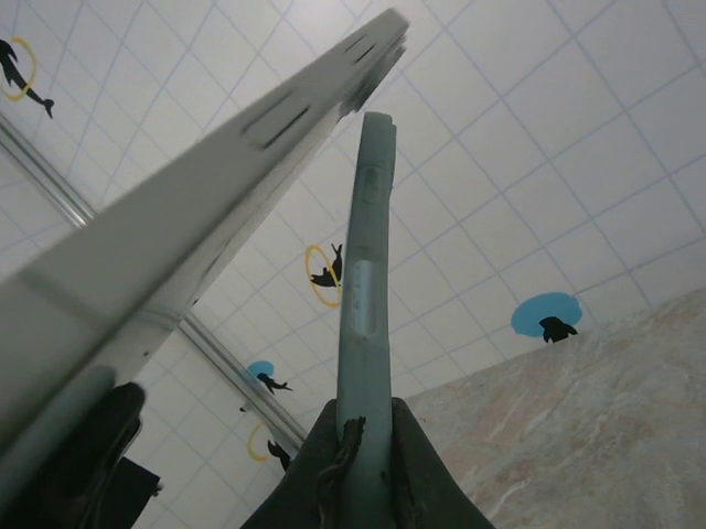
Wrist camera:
Q: From the camera, how far is the spot at pixel <313, 50>, in m? Return JSON.
A: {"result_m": 0.498}
Q: Need the closer of the spot at pixel <611, 354> and the spot at pixel <194, 357> to the camera. Return JSON.
A: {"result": "spot at pixel <611, 354>"}
Q: The spot at pixel <182, 396> or the spot at pixel <463, 128>: which one is nearer the camera? Return JSON.
A: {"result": "spot at pixel <463, 128>"}
Q: If you measured straight from the spot at pixel <313, 50> to the spot at pixel <194, 357> with a ruler, what would you get, in m? Return JSON.
A: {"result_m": 0.602}
Q: nearer the camera? the spot at pixel <349, 338> or the spot at pixel <481, 283>
Return JSON.
A: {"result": "spot at pixel <349, 338>"}
Q: What is the Euclidean distance between the spot at pixel <349, 338> and the spot at pixel <481, 283>, in m? Return JSON.
A: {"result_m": 0.498}
